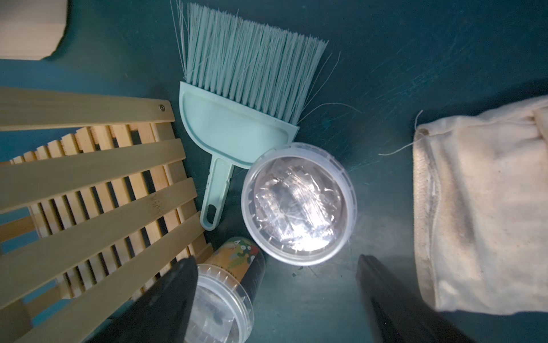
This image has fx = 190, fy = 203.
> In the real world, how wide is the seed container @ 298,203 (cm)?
Somewhere near 6.8 cm.
